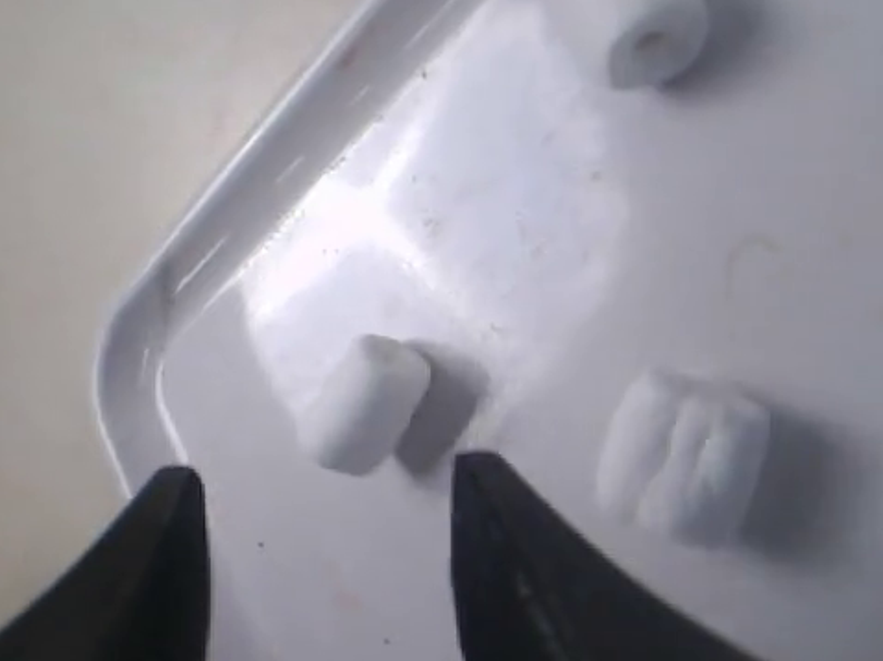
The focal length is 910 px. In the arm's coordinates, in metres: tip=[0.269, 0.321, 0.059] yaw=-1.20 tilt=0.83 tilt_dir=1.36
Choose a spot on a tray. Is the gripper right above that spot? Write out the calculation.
Tray: pixel (562, 233)
Spot straight below the gripper: (567, 481)
Offset right in the picture ≈ -0.001 m
Offset up in the picture ≈ 0.047 m
Picture right, in the arm's axes = (cos(yaw), sin(yaw)) = (cos(-1.20), sin(-1.20)) = (0.362, -0.932)
Picture up, in the arm's axes = (-sin(yaw), cos(yaw)) = (0.932, 0.362)
Move = offset right × picture right + offset up × picture up = -0.001 × (0.362, -0.932) + 0.047 × (0.932, 0.362) = (0.043, 0.018) m
New position = tip + move = (0.269, 0.321) + (0.043, 0.018) = (0.312, 0.339) m
Distance to move = √(0.043² + 0.018²) = 0.047 m
Lined up (within 0.02 m)? 0.047 ≥ 0.02, so no
